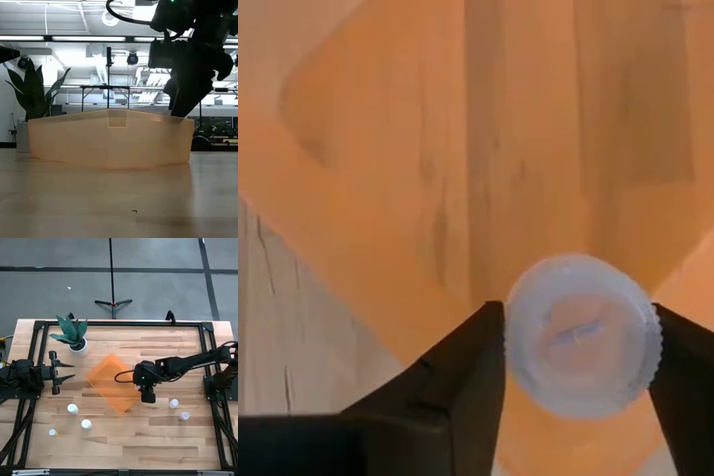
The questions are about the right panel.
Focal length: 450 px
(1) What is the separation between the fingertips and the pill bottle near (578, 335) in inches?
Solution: I'd put it at 0.6 inches.
